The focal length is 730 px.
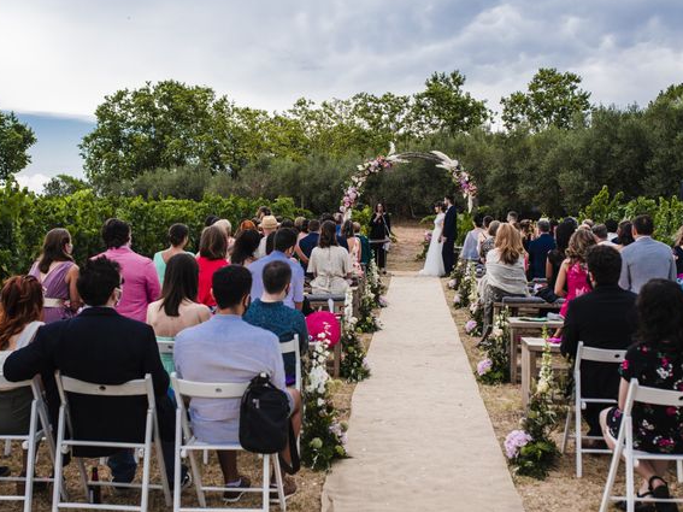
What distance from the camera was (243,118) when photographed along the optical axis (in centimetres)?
5897

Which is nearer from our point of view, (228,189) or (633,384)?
(633,384)

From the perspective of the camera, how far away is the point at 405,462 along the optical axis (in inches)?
218

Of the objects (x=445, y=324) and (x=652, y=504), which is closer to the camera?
(x=652, y=504)

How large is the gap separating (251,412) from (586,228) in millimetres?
4887

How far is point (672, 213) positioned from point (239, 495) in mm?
12569

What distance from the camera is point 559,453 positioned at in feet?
18.3

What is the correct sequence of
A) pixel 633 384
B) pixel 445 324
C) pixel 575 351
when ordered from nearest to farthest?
pixel 633 384 < pixel 575 351 < pixel 445 324

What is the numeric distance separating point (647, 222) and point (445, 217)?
11.3m

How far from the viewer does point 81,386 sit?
407 cm

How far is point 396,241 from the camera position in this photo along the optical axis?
29070 millimetres

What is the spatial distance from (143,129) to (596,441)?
2079 inches

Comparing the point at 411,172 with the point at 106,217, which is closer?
the point at 106,217

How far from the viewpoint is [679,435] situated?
165 inches

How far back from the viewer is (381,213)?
19695 mm

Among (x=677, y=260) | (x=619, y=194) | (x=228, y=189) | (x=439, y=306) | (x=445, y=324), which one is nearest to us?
(x=677, y=260)

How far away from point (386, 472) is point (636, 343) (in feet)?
6.71

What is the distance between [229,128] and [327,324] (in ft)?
173

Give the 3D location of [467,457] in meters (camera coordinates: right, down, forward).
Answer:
(0.97, 1.55, 5.66)

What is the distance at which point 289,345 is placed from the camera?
4.80 m

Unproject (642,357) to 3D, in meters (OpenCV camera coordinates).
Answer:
(1.73, 0.58, 4.21)

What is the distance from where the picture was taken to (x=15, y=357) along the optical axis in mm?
4159

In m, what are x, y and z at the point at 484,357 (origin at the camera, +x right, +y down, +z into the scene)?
(1.84, 1.30, 9.44)
